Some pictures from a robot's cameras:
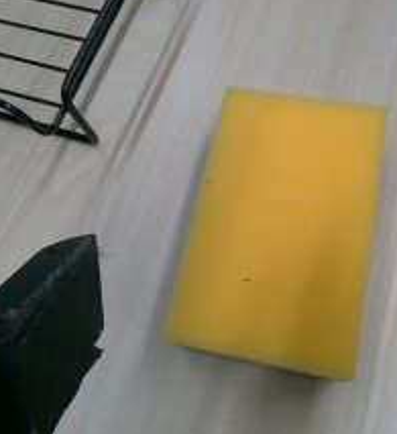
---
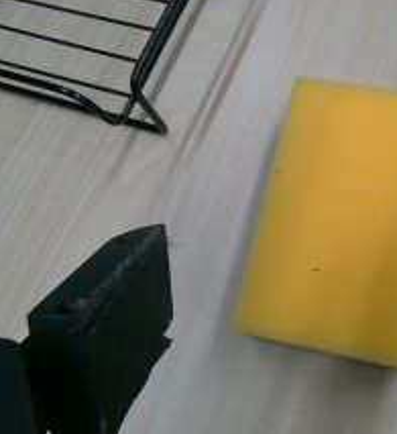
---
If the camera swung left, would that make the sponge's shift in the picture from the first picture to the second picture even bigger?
yes
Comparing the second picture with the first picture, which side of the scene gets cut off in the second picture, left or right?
right
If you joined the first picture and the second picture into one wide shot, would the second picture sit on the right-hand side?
no
